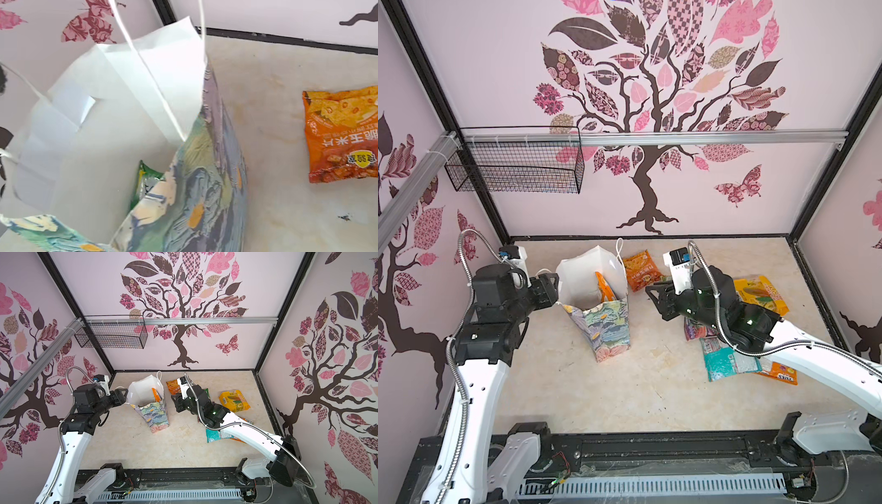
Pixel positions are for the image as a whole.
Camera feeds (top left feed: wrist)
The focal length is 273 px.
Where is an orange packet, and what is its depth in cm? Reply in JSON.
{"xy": [354, 132], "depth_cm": 39.9}
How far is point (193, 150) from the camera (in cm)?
17.9
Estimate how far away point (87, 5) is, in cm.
64.2
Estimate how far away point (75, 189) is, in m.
0.297
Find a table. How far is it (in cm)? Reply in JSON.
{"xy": [315, 229], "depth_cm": 35.7}
